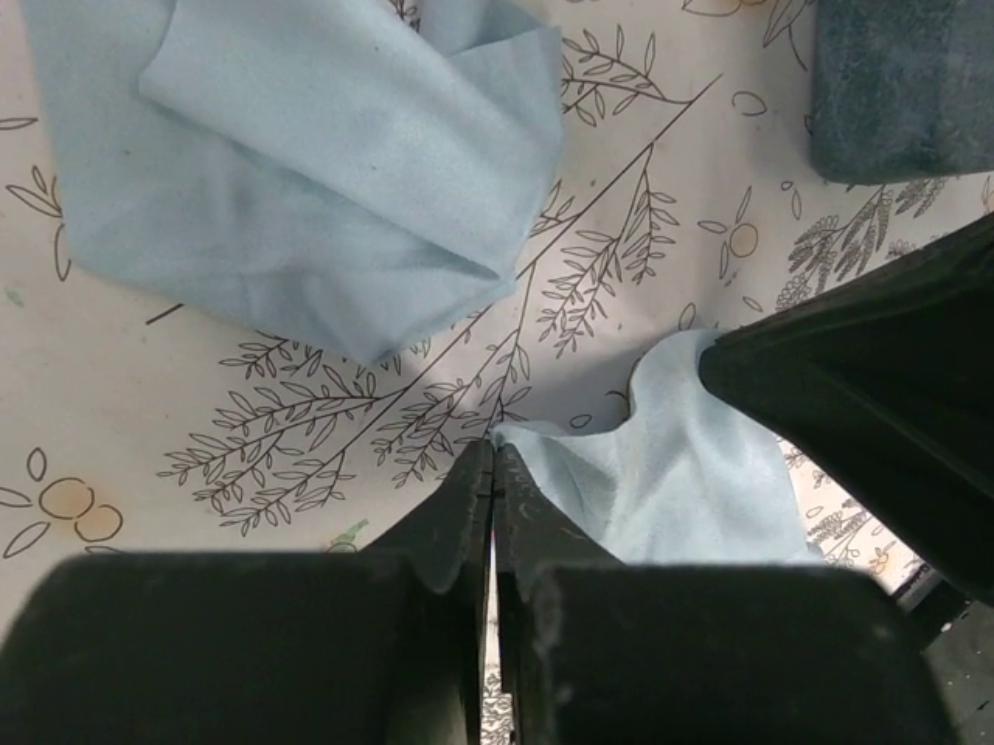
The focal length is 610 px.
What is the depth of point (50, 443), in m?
0.118
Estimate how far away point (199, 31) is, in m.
0.104
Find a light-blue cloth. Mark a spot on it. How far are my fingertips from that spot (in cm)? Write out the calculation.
Where the fingertips would meet: at (491, 456), depth ≈ 14.9 cm
Light-blue cloth: at (322, 174), depth ≈ 11.0 cm
Ahead = object depth - fingertip depth = 11.0 - 14.9 = -3.9 cm
Right of the fingertips ≈ -3.0 cm
Down from the fingertips ≈ -5.7 cm
Straight-line distance = √(ahead² + right² + down²) = √((-3.9)² + (-3.0)² + (-5.7)²) = 7.5 cm
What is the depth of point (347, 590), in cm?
4.0
